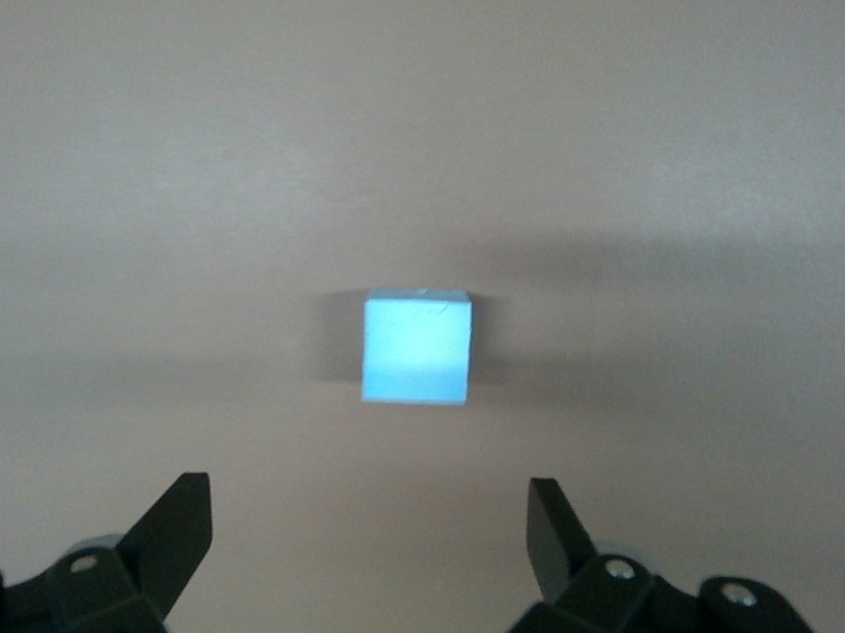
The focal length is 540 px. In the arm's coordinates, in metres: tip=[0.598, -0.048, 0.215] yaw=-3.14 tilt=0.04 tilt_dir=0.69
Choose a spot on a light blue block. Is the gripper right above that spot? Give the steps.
Light blue block: at (416, 358)
Where the gripper would land: (394, 384)
Offset right in the picture ≈ 0.013 m
Offset up in the picture ≈ 0.015 m
Picture right, in the arm's axes = (cos(yaw), sin(yaw)) = (cos(-3.14), sin(-3.14)) = (-1.000, -0.002)
Picture up, in the arm's axes = (-sin(yaw), cos(yaw)) = (0.002, -1.000)
Move = offset right * picture right + offset up * picture up = 0.013 * (-1.000, -0.002) + 0.015 * (0.002, -1.000) = (-0.013, -0.015) m
New position = tip + move = (0.598, -0.048) + (-0.013, -0.015) = (0.585, -0.063) m
Distance to move = sqrt((-0.013)^2 + (-0.015)^2) = 0.01985 m
Lined up (within 0.02 m)? 0.01985 < 0.02, so yes
